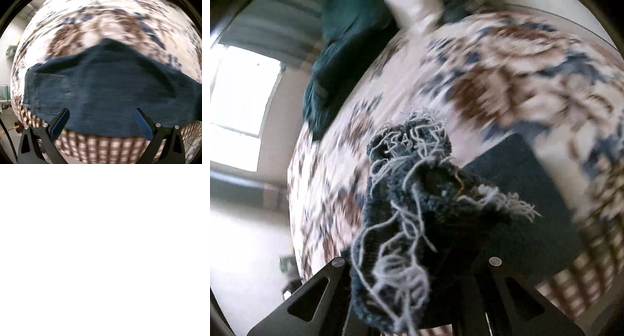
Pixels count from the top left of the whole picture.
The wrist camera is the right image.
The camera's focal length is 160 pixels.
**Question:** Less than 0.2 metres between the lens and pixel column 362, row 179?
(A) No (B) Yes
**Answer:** (A)

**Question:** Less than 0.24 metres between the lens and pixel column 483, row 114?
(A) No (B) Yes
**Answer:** (B)

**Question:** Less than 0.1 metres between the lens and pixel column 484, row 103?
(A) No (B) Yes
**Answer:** (A)

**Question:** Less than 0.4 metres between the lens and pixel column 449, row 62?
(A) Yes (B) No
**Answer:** (A)

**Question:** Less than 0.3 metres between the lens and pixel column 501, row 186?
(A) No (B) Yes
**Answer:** (B)

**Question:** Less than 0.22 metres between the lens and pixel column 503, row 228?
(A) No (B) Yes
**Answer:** (B)

